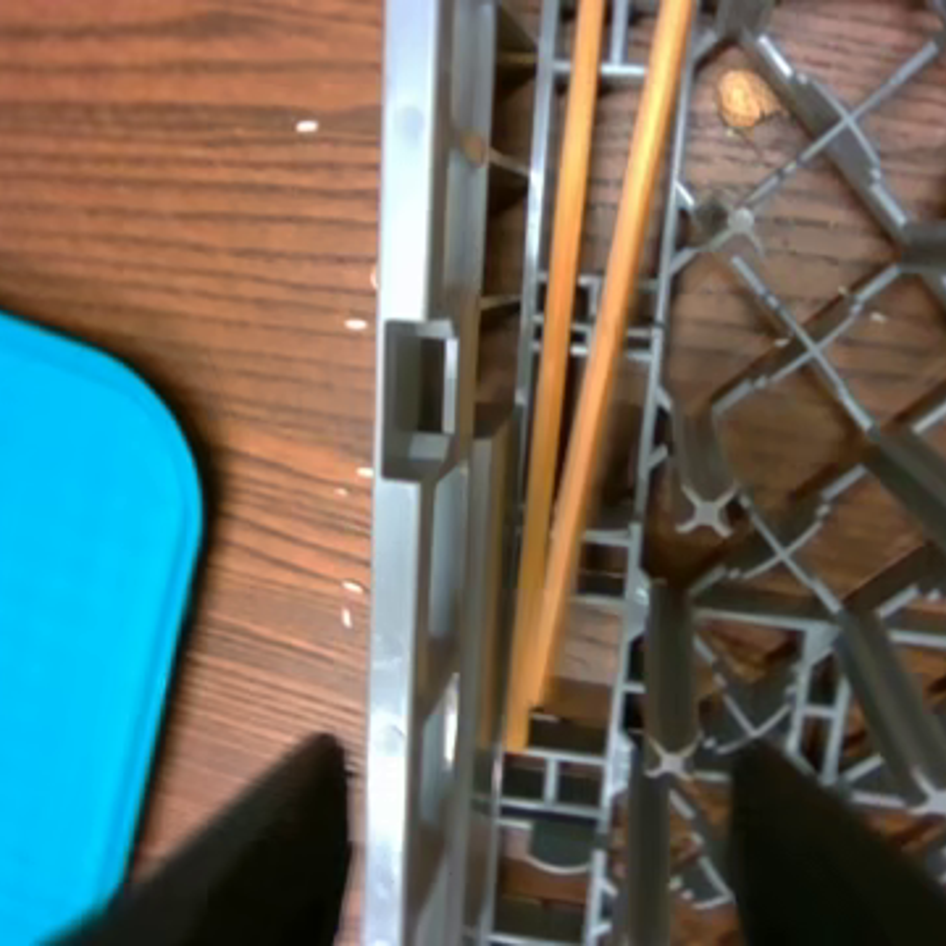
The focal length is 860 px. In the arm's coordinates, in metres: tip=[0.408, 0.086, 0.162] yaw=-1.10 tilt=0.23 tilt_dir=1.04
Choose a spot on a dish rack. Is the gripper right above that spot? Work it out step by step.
Dish rack: at (408, 529)
Where the gripper would land: (607, 463)
Gap right in the picture ≈ -0.032 m
Gap up in the picture ≈ 0.007 m, after correcting for the viewing angle (in raw pixels, the point is below the landing spot)
Picture right, in the arm's axes = (cos(yaw), sin(yaw)) = (cos(-1.10), sin(-1.10)) = (0.454, -0.891)
Picture up, in the arm's axes = (-sin(yaw), cos(yaw)) = (0.891, 0.454)
Move = gap right × picture right + gap up × picture up = -0.032 × (0.454, -0.891) + 0.007 × (0.891, 0.454) = (-0.008, 0.032) m
New position = tip + move = (0.408, 0.086) + (-0.008, 0.032) = (0.400, 0.118) m
Length of the move = √((-0.008)² + 0.032²) = 0.033 m
Lined up (within 0.02 m)? 0.033 ≥ 0.02, so no
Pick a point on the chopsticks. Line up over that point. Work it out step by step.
Chopsticks: at (597, 371)
Where the gripper would land: (607, 463)
Gap right in the picture ≈ -0.002 m
Gap up in the picture ≈ 0.028 m
Picture right, in the arm's axes = (cos(yaw), sin(yaw)) = (cos(-1.10), sin(-1.10)) = (0.454, -0.891)
Picture up, in the arm's axes = (-sin(yaw), cos(yaw)) = (0.891, 0.454)
Move = gap right × picture right + gap up × picture up = -0.002 × (0.454, -0.891) + 0.028 × (0.891, 0.454) = (0.024, 0.014) m
New position = tip + move = (0.408, 0.086) + (0.024, 0.014) = (0.432, 0.100) m
Length of the move = √(0.024² + 0.014²) = 0.028 m
Lined up before moving (within 0.02 m)? 0.028 ≥ 0.02, so no
